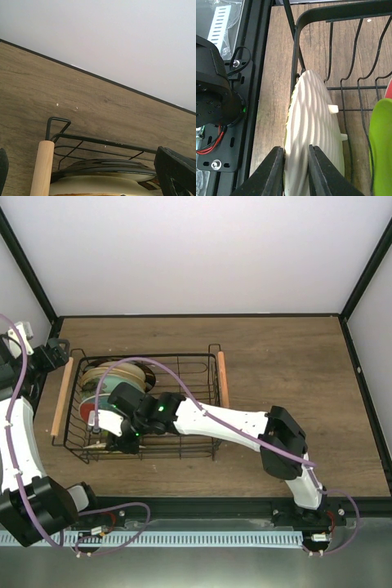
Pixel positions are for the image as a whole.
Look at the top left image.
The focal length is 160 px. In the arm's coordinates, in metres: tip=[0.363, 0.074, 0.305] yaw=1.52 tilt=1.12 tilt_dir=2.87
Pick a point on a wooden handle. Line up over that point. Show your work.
Wooden handle: at (42, 167)
Where the gripper would land: (44, 182)
Offset right in the picture ≈ -0.004 m
Offset up in the picture ≈ 0.015 m
Picture right, in the arm's axes = (cos(yaw), sin(yaw)) = (cos(1.52), sin(1.52)) = (0.051, 0.999)
Picture up, in the arm's axes = (-sin(yaw), cos(yaw)) = (-0.999, 0.051)
Move = offset right × picture right + offset up × picture up = -0.004 × (0.051, 0.999) + 0.015 × (-0.999, 0.051) = (-0.015, -0.003) m
Goal = tip + move = (0.363, 0.074) + (-0.015, -0.003) = (0.348, 0.071) m
Distance to move = √((-0.015)² + (-0.003)²) = 0.015 m
Lined up before moving (within 0.02 m)? 0.015 < 0.02, so yes
